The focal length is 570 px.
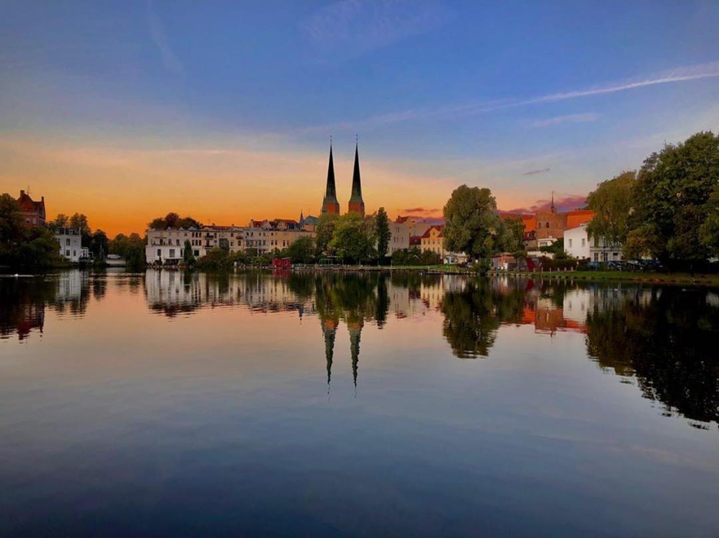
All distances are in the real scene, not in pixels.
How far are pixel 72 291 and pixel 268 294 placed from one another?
1514cm

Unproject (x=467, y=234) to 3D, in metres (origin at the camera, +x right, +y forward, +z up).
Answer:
(15.15, 79.88, 4.83)

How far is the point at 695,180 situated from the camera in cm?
5322

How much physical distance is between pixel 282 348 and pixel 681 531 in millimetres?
13031

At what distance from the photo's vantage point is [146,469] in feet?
26.2

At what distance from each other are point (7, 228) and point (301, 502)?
7976 centimetres

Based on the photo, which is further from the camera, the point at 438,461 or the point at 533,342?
the point at 533,342

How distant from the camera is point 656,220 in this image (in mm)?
56938

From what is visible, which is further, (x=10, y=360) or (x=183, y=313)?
(x=183, y=313)

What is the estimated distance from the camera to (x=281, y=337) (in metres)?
20.3

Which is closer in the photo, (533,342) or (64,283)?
(533,342)

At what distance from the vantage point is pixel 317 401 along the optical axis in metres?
11.7

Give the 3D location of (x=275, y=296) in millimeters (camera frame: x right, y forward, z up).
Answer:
(-6040, 40969, -1997)

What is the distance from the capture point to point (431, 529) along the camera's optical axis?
643 centimetres

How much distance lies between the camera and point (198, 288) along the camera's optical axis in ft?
165

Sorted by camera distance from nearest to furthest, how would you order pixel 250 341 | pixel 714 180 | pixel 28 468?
1. pixel 28 468
2. pixel 250 341
3. pixel 714 180

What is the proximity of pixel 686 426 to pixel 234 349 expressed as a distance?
1240cm

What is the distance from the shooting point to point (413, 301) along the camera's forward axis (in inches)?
1441

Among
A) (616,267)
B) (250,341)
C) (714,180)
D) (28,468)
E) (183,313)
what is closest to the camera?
(28,468)

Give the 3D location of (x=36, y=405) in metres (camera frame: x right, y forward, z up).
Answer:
(-6.34, 11.14, -2.68)

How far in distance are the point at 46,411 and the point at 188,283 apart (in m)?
49.5

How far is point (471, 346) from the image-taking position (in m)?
18.7

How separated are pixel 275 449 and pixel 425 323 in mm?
16423
